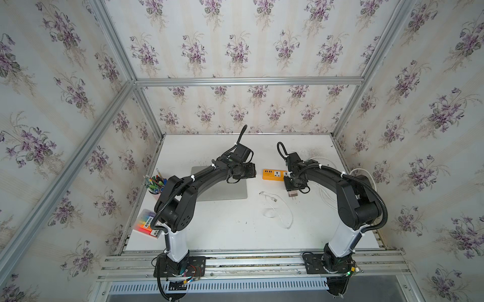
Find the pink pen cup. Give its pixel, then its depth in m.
(155, 184), 0.868 m
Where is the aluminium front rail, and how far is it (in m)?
(221, 265), 0.754 m
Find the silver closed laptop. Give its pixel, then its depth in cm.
(238, 190), 95.7 cm
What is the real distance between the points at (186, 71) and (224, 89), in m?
0.21
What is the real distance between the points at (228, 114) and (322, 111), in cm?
58.9
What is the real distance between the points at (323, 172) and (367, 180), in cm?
12.9
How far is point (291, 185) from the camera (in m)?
0.85
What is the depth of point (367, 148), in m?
0.98
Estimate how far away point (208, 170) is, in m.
0.59
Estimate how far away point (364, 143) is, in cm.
100.7
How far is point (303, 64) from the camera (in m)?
0.94
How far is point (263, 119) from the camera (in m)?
1.18
